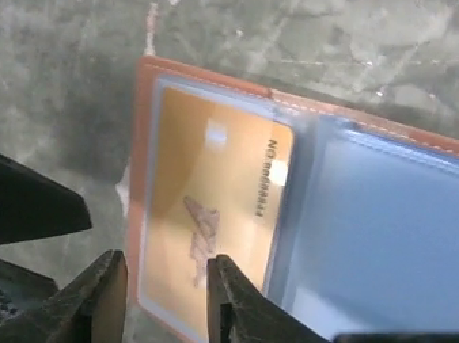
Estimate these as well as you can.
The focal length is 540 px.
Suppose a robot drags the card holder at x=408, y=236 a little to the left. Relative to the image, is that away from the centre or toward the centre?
Toward the centre.
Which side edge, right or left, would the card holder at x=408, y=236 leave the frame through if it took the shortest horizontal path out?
Right.
